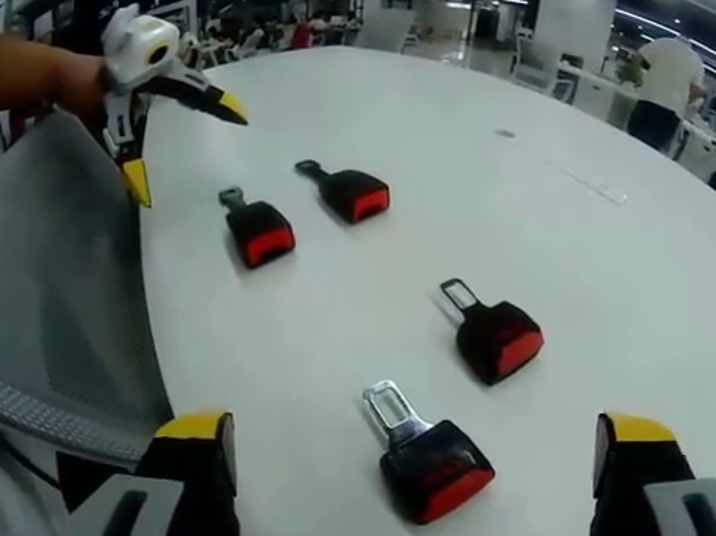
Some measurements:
Input: How far does the camera sit from the point at x=186, y=176?
Output: 43.0 cm
Input: How far does the camera sit from the point at x=243, y=319?
Output: 24.6 cm
Input: How far does the camera sit from the point at x=615, y=254?
Output: 31.4 cm
Input: How far does the camera sit from the point at x=140, y=395?
Output: 19.9 cm
Input: How far does the camera sit from the point at x=261, y=123?
Output: 57.6 cm
Input: How far does the camera sit from the point at x=276, y=26?
Output: 339.0 cm
Input: In this picture, how far from the camera is the point at x=617, y=233?
Output: 35.2 cm
Input: Checking: how far is the point at x=186, y=176 from the point at x=261, y=123?
Output: 21.7 cm
